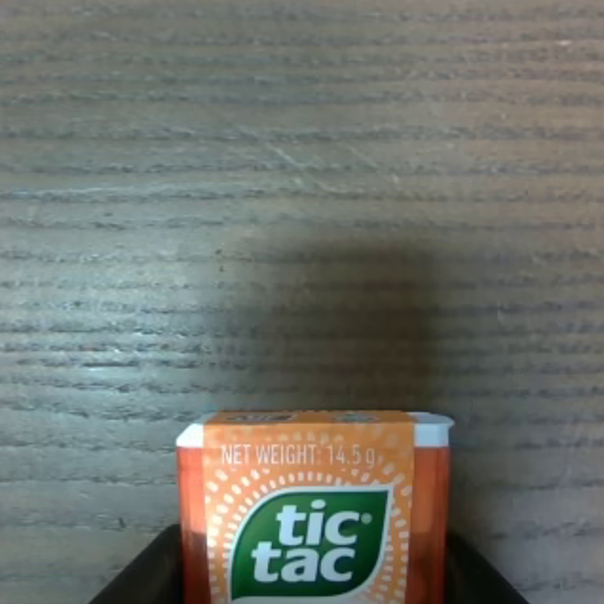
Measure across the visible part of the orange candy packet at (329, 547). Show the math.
Real size ≈ 3.1 cm
Edge pixels: (183, 547), (443, 547)
Size in the image = 443 − 183 = 260 px
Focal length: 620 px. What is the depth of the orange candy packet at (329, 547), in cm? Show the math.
Distance from the camera = focal length × real size ÷ size in the image = 620 × 3.1 ÷ 260 = 7.4 cm
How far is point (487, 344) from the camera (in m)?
0.100
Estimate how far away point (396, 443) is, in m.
0.072
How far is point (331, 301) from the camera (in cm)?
9.9
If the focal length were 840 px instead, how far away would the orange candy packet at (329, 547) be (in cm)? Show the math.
Distance from the camera = focal length × real size ÷ size in the image = 840 × 3.1 ÷ 260 = 10.0 cm
